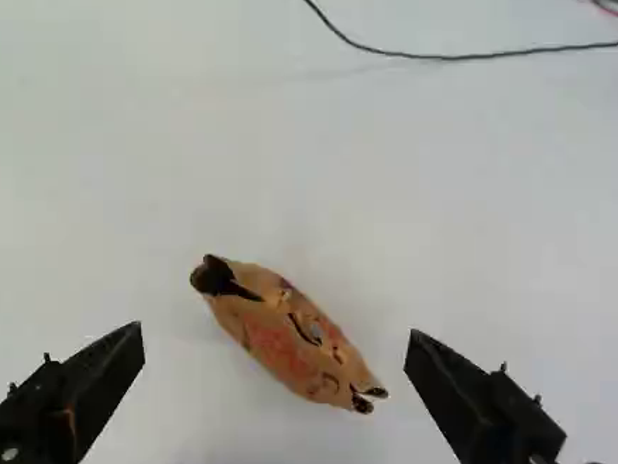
From the lens, the surface at (486, 263) is about 93 centimetres away.
The surface at (521, 337) sits 89 centimetres from the camera.
Along the camera's viewing axis, the surface at (479, 205) is 97 centimetres out.
Along the camera's viewing axis, the surface at (110, 244) is 85 centimetres out.
Of the surface at (376, 418) and the surface at (570, 88), the one sitting further away is the surface at (570, 88).
distance from the surface at (521, 337) to the surface at (376, 418) is roughly 42 centimetres
